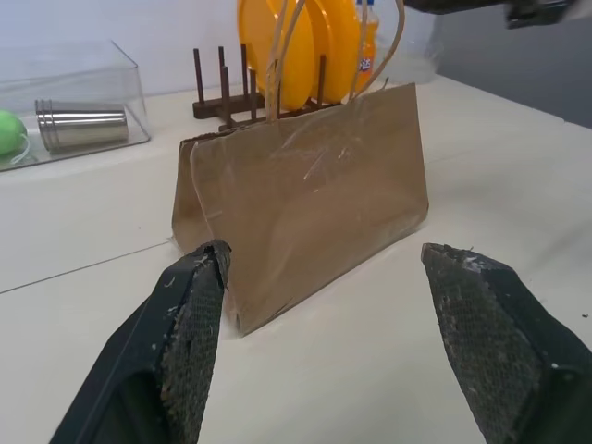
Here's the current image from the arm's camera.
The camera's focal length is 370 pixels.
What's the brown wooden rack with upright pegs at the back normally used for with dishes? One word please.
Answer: Drying
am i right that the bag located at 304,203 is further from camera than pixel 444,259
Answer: Yes
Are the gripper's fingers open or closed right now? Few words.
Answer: Open, spread wide apart
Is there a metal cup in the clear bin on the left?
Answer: Yes, a metal cup is lying in the clear bin.
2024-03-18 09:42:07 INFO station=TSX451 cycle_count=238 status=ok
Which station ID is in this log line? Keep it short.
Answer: Station TSX451
